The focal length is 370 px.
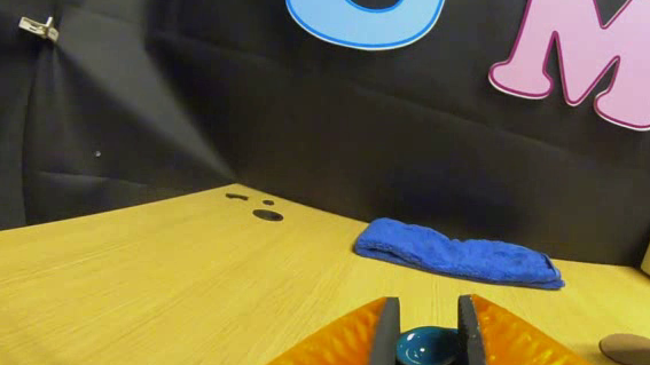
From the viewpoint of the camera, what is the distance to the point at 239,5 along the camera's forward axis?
2.113 ft

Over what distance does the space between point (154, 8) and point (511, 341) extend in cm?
83.5

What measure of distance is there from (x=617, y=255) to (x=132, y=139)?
1.093 meters

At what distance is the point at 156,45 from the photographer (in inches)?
26.71

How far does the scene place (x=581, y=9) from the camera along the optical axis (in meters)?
0.502

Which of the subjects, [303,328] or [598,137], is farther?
[598,137]

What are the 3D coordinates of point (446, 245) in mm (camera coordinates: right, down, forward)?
(211, 133, 636)

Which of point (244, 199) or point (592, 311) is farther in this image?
point (244, 199)

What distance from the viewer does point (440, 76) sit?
2.022 ft

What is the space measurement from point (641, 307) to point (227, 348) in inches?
23.59

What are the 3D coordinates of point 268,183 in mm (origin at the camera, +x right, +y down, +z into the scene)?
(-122, 5, 796)

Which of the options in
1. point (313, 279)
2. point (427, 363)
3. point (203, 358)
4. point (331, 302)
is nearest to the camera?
point (427, 363)

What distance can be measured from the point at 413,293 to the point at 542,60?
1.690ft

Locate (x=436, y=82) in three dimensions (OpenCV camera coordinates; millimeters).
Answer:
(195, -203, 623)

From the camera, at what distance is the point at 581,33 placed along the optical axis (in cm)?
51.7

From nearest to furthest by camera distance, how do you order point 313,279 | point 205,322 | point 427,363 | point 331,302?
point 427,363 < point 205,322 < point 331,302 < point 313,279

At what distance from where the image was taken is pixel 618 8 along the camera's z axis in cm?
48.3

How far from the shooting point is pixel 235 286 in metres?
0.383

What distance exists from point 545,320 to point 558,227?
0.341 metres

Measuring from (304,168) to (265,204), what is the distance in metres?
0.115

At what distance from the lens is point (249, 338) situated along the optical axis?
0.952 ft

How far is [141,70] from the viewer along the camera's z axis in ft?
2.236

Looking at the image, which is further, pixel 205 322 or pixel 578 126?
pixel 578 126
